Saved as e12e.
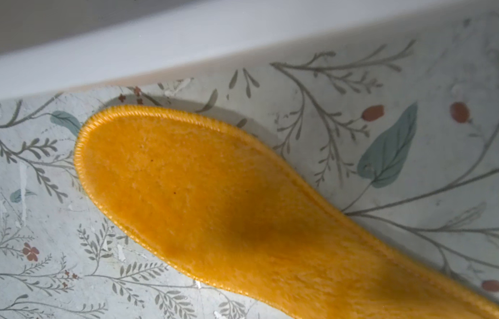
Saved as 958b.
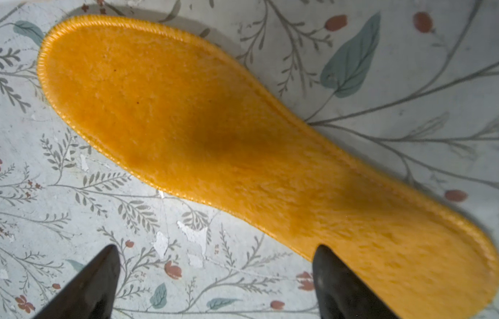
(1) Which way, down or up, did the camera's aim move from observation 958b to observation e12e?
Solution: up
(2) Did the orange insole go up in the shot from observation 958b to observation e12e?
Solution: no
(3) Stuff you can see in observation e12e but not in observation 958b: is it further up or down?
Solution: up
